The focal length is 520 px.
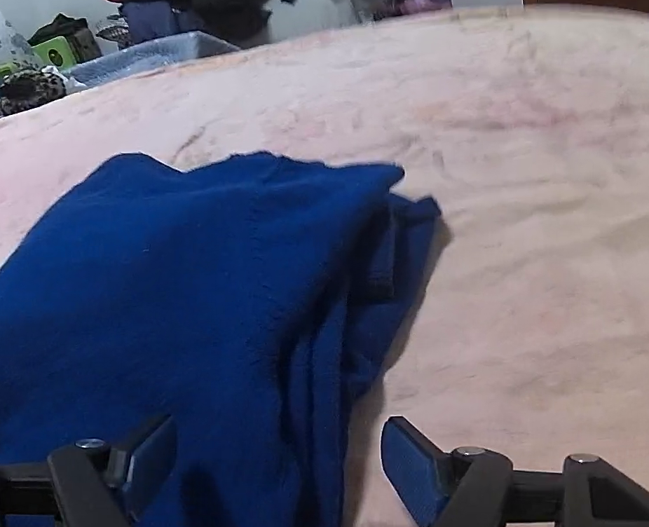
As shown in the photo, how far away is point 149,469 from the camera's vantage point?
0.100m

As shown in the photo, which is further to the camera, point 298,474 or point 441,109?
point 441,109

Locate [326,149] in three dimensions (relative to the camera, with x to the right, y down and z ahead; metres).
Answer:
(0.002, -0.084, 0.380)

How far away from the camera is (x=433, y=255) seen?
9.85 inches

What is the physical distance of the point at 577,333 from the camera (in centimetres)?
19.2

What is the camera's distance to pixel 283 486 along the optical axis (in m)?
0.140

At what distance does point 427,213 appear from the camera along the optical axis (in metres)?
0.258

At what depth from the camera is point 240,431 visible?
0.499 ft

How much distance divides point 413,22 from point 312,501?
68.0 cm

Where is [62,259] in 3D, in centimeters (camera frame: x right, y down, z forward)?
(-13.3, -0.3, 24.2)

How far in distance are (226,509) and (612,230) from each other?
0.713 ft

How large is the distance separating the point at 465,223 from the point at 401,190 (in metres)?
0.054

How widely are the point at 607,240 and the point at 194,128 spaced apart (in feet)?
1.280

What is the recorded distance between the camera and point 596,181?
0.890ft

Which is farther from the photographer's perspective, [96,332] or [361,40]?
[361,40]

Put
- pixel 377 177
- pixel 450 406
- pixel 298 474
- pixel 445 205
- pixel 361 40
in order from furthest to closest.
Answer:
pixel 361 40, pixel 445 205, pixel 377 177, pixel 450 406, pixel 298 474

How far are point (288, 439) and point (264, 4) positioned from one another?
1996 mm

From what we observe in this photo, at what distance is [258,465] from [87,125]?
0.602 meters

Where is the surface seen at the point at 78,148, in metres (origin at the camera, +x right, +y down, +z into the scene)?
(-0.282, -0.137, 0.549)

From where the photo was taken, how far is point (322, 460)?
154 millimetres

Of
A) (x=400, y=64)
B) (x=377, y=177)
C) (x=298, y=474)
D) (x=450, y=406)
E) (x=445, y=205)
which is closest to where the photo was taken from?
(x=298, y=474)

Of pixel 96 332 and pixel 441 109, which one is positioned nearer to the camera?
pixel 96 332

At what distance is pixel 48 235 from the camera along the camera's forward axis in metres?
0.265
